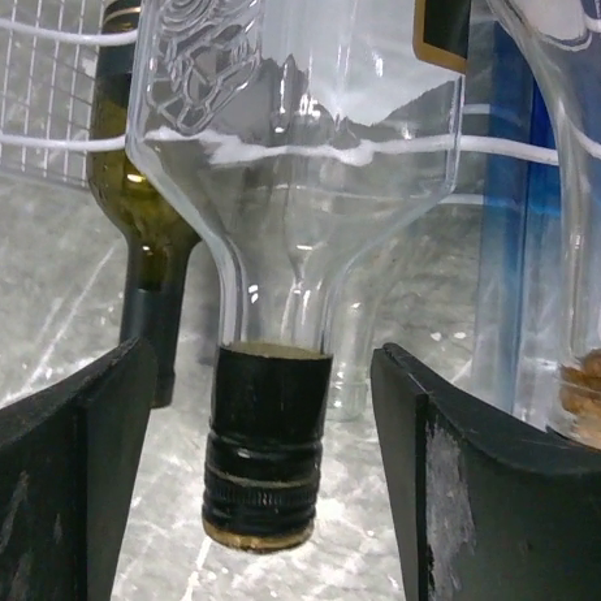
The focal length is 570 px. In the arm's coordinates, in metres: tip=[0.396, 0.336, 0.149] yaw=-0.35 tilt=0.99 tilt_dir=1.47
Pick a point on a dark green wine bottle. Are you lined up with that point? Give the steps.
Dark green wine bottle: at (160, 236)
Where the gripper would land if lowered straight down: (261, 357)
Offset right in the picture ≈ -0.083 m
Offset up in the picture ≈ 0.050 m
Picture right, in the arm's axes = (cos(yaw), sin(yaw)) = (cos(-0.35), sin(-0.35)) = (0.939, -0.343)
Picture up, in the arm's axes = (-sin(yaw), cos(yaw)) = (0.343, 0.939)
Move = offset right · picture right + offset up · picture up = -0.083 · (0.939, -0.343) + 0.050 · (0.343, 0.939) = (-0.061, 0.075) m
Target = tip + move = (0.396, 0.336) + (-0.061, 0.075) = (0.335, 0.411) m
Distance to move = √((-0.061)² + 0.075²) = 0.097 m
Lined up (within 0.02 m)? 0.097 ≥ 0.02, so no
